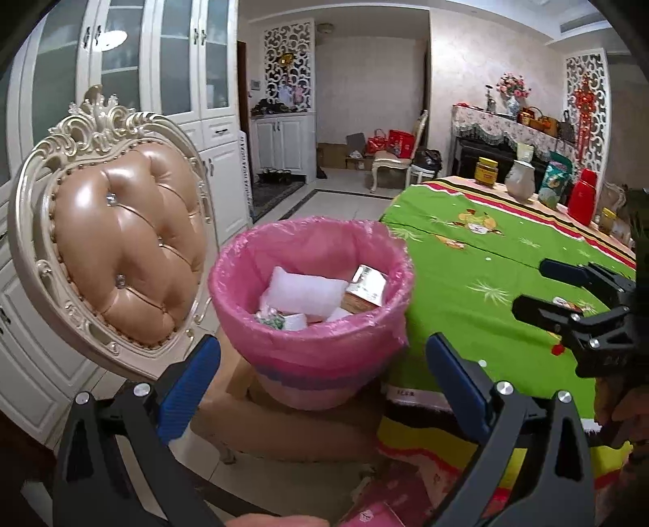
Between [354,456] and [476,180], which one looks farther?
[476,180]

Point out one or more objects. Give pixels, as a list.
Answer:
- pink-lined bin (312,324)

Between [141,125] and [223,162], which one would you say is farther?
[223,162]

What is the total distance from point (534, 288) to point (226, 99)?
6.541ft

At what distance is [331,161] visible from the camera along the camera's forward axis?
4.029m

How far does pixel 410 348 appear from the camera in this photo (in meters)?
0.260

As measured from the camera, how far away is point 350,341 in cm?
21.5

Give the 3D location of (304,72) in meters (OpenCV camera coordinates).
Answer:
(-0.272, -2.617, 2.604)

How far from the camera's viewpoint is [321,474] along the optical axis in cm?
62.9

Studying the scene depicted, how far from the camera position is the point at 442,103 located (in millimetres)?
2099

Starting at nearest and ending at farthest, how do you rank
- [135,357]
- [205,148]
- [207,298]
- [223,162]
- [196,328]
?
[135,357], [196,328], [207,298], [205,148], [223,162]

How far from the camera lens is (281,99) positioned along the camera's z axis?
9.479ft

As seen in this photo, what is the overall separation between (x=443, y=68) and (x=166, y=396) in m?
3.167

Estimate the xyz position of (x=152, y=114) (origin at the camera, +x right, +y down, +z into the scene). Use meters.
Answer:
(-0.402, -0.356, 0.399)

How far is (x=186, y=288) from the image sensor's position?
1.562 feet

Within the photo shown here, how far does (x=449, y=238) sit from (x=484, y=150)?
7.239 ft

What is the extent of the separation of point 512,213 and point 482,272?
423mm

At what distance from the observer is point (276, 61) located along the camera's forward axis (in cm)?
256.6
